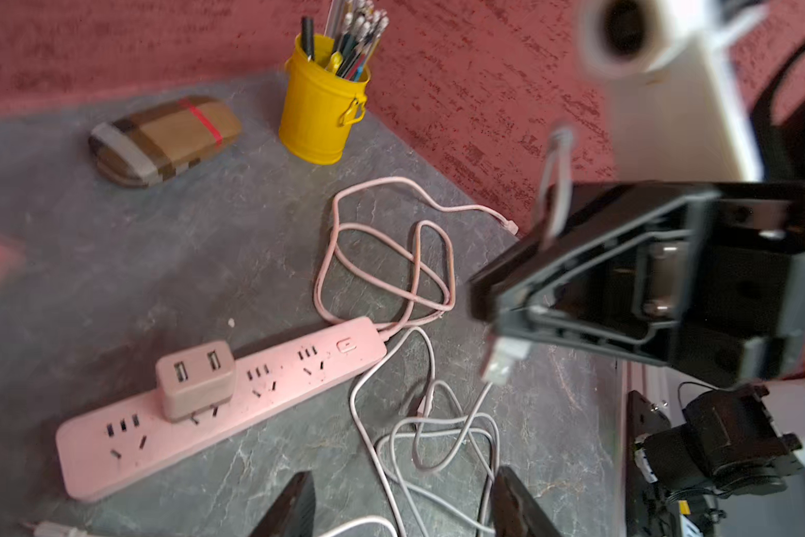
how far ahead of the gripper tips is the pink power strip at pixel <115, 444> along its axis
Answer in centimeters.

~8.6 centimeters

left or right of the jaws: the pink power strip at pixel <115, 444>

Left

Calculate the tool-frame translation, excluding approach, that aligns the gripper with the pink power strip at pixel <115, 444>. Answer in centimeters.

Left by 17.4 centimeters; down by 8.6 centimeters

